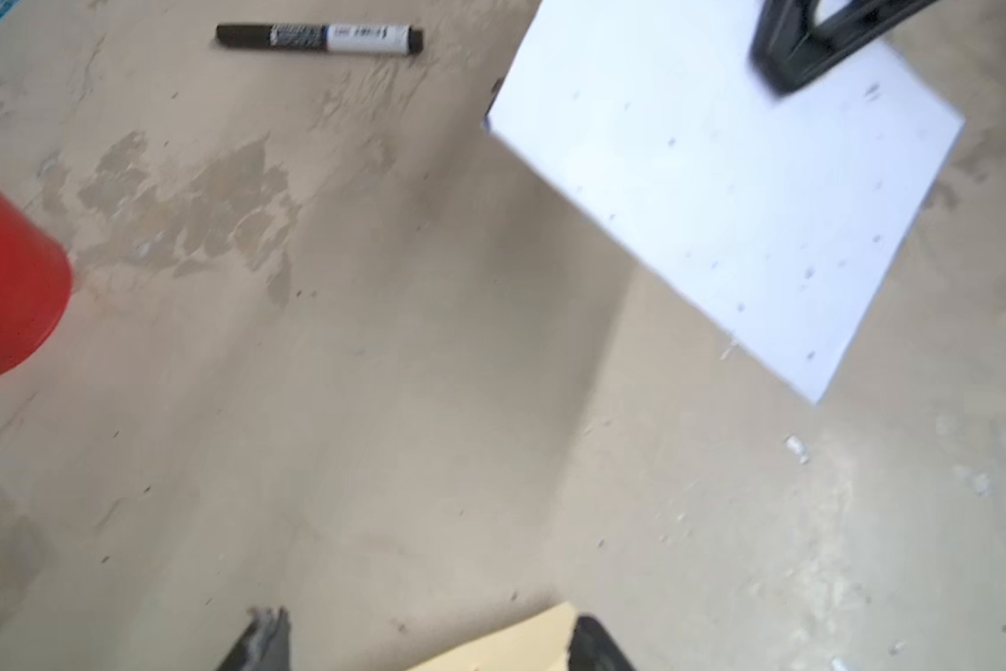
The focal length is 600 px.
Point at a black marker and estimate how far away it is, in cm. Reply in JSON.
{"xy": [239, 34], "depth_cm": 39.7}
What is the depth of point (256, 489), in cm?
27.2
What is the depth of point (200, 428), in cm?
28.7
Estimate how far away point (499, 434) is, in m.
0.273
